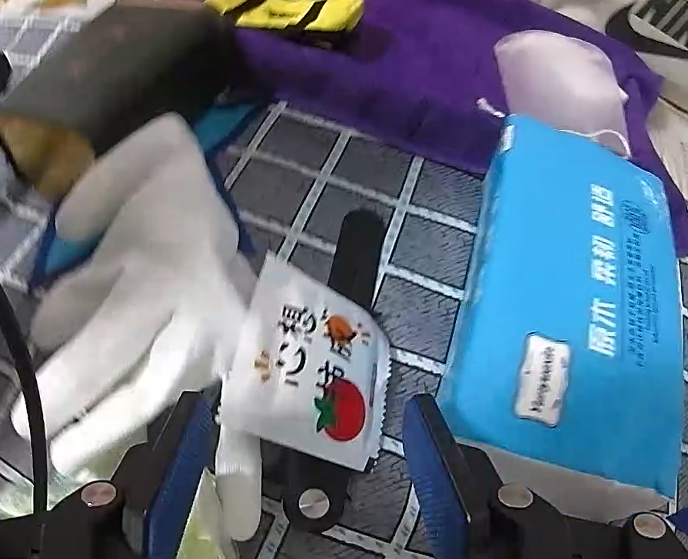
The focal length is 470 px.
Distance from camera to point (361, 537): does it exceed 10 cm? yes
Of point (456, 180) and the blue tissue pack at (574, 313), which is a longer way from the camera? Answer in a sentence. Of the pair point (456, 180) and the blue tissue pack at (574, 313), the one farther out is point (456, 180).
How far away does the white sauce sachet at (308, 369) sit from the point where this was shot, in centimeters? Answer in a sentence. The distance from the camera to the white sauce sachet at (308, 369) is 15.8 cm.
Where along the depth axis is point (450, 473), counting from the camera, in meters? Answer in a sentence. From where the picture was taken, point (450, 473) is about 0.085 m away.
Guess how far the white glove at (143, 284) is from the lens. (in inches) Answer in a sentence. Seen from the camera, the white glove at (143, 284) lies at a depth of 5.6 in.
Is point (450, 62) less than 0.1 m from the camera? no
